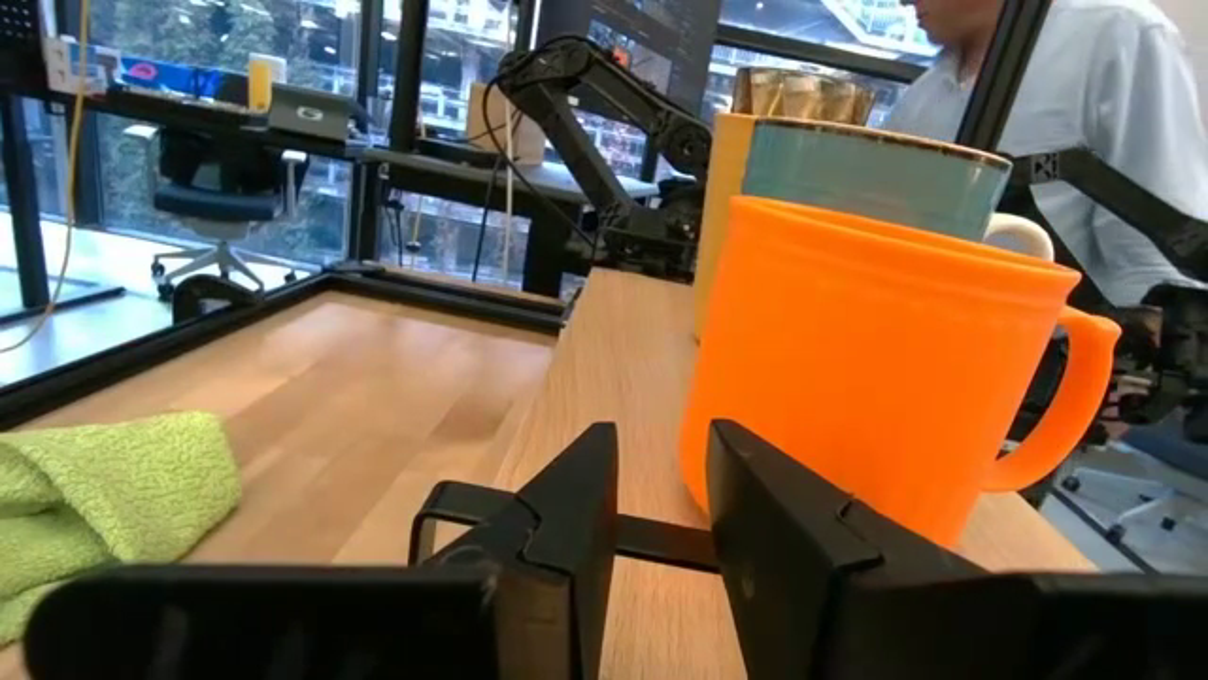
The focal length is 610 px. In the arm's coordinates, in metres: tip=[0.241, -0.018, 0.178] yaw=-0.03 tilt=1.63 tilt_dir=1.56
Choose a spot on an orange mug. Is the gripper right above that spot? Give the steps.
Orange mug: pixel (869, 378)
Going straight down, the gripper lands: below the picture
Error right in the picture ≈ 0.053 m
Error up in the picture ≈ 0.044 m
Picture right, in the arm's axes = (cos(yaw), sin(yaw)) = (cos(-0.03), sin(-0.03)) = (1.000, -0.030)
Picture up, in the arm's axes = (-sin(yaw), cos(yaw)) = (0.030, 1.000)
Move = error right × picture right + error up × picture up = 0.053 × (1.000, -0.030) + 0.044 × (0.030, 1.000) = (0.054, 0.042) m
Goal = tip + move = (0.241, -0.018) + (0.054, 0.042) = (0.295, 0.024) m
Length of the move = √(0.054² + 0.042²) = 0.068 m
Lined up (within 0.02 m)? 0.068 ≥ 0.02, so no
